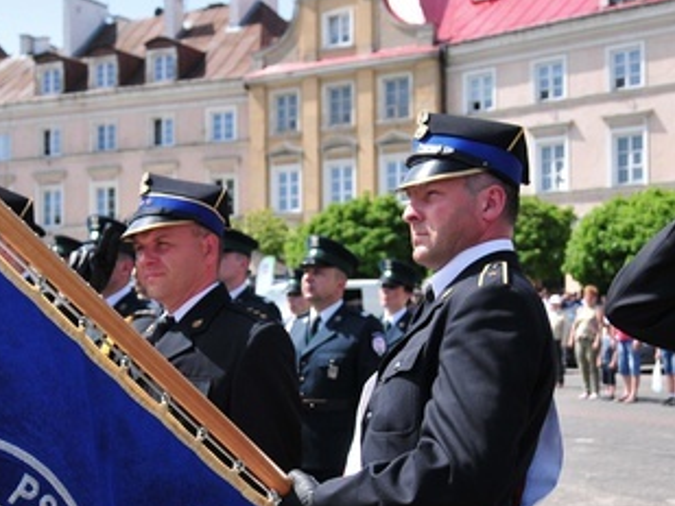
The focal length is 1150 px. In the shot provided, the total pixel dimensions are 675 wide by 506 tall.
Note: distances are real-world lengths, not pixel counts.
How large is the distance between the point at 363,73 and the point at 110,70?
499 inches

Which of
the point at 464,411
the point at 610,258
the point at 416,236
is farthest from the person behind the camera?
the point at 610,258

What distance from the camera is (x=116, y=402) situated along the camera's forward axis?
8.99 ft

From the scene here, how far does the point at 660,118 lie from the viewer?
1549 inches

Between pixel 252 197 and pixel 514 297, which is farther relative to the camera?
pixel 252 197

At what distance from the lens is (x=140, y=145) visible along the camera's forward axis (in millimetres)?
50214

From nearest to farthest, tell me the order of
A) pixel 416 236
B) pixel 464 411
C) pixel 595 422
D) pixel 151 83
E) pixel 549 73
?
pixel 464 411 < pixel 416 236 < pixel 595 422 < pixel 549 73 < pixel 151 83

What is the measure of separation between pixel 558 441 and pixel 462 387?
537 mm

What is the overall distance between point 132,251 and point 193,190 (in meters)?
3.86

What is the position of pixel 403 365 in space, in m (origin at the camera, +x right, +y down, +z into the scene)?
(0.17, 0.29, 2.92)

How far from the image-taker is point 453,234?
3005mm

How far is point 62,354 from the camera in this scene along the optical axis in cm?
271

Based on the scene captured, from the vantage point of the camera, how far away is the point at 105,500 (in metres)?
2.67

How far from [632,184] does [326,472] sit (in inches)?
1365

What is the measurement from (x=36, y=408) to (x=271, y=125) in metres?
45.3

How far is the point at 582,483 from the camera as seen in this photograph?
12120 mm

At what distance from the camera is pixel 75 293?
2.64 meters

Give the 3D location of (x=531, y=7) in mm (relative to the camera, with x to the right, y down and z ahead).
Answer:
(7129, -9005, 43676)

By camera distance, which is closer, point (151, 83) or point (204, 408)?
point (204, 408)

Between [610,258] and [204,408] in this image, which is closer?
[204,408]

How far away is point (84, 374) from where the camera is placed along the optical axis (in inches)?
107

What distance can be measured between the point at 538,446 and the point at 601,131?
128 ft

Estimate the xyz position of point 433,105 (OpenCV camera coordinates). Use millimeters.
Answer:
(3583, -5505, 44055)
